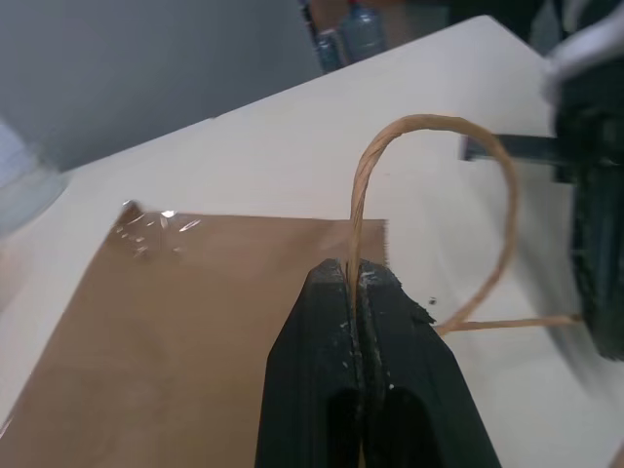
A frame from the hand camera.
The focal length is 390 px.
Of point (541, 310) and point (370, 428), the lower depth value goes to point (370, 428).
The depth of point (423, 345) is 6.5 cm.
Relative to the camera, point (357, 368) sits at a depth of 6.1 cm.
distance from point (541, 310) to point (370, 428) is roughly 15.5 cm
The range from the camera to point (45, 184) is 55.1 cm.
